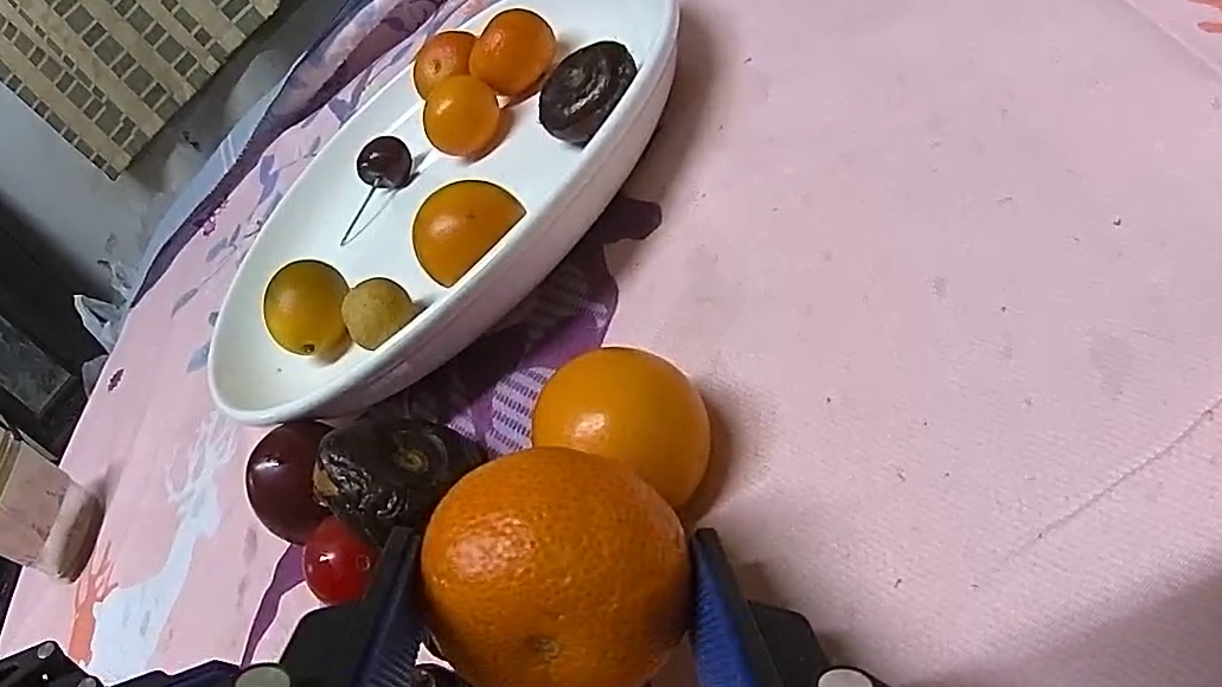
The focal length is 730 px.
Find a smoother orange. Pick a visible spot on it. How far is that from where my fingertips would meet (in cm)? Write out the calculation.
Where the fingertips would meet: at (563, 565), depth ≈ 12.9 cm
Smoother orange: at (622, 421), depth ≈ 13.9 cm
Forward = object depth - fingertip depth = 13.9 - 12.9 = 1.0 cm
Right of the fingertips ≈ 1.1 cm
Down from the fingertips ≈ -2.6 cm
Distance = sqrt(forward^2 + right^2 + down^2) = sqrt(1.0^2 + 1.1^2 + (-2.6)^2) = 3.0 cm
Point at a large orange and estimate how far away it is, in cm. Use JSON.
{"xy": [552, 578], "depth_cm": 10.1}
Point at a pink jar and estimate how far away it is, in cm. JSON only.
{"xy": [32, 518], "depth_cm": 38.0}
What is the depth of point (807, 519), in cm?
13.2
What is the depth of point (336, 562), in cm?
18.7
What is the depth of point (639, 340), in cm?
19.2
